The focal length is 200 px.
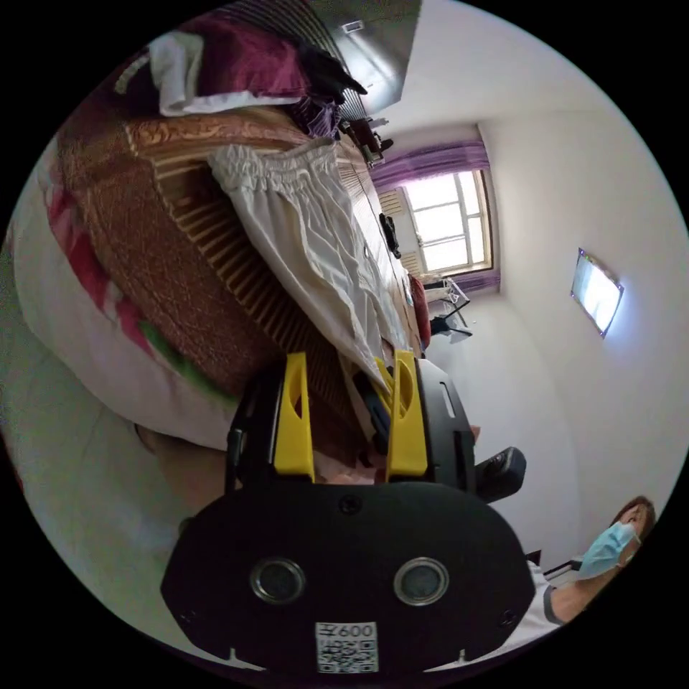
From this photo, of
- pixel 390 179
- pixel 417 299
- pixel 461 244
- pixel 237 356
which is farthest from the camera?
pixel 461 244

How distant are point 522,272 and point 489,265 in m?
1.340

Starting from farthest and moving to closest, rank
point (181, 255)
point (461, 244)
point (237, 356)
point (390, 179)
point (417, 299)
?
point (461, 244), point (390, 179), point (417, 299), point (237, 356), point (181, 255)

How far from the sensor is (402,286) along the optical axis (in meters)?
1.972

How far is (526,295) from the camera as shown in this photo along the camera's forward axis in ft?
13.615

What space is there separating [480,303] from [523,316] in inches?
58.48

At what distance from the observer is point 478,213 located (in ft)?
14.415

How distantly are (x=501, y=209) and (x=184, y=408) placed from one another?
6.917 metres

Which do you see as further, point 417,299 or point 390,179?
point 390,179

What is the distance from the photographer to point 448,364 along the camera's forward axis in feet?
16.328

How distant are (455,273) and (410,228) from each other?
1.946 meters

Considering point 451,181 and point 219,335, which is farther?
point 451,181

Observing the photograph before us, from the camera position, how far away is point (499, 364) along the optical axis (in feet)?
14.497

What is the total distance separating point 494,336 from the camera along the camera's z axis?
4.873 m

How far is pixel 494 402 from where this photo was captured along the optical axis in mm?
3967

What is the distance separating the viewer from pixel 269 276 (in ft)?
0.831

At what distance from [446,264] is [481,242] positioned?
1392 millimetres

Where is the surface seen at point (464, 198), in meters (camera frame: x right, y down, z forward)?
(3.247, -4.286, 4.176)

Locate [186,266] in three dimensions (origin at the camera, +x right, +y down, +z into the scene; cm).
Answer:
(-14.8, -7.7, 14.0)

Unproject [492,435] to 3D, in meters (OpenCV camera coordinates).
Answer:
(3.179, 1.858, 3.592)

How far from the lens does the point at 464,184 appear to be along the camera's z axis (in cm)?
389.7

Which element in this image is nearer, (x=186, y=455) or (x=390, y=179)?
(x=186, y=455)

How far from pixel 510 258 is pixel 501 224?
1019 millimetres
